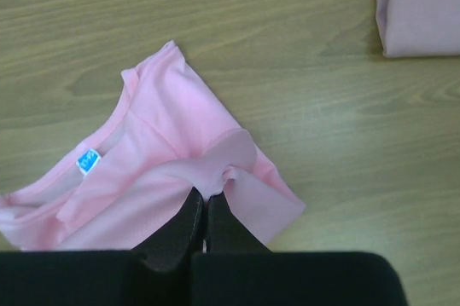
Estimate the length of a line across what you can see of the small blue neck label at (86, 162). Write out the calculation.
Actual size ≈ 2.3 cm
Endpoints: (80, 169), (97, 152)
Size in the image = √((97 - 80)² + (169 - 152)²) = 24 px
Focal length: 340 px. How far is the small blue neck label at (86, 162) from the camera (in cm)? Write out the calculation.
Distance from the camera = focal length × actual size / size in the image = 340 × 2.3 / 24 = 32.6 cm
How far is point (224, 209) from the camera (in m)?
0.11
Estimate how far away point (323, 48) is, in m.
0.31
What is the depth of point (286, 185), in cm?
30.5
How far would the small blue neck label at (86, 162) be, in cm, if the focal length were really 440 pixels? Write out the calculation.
Distance from the camera = focal length × actual size / size in the image = 440 × 2.3 / 24 = 42.2 cm
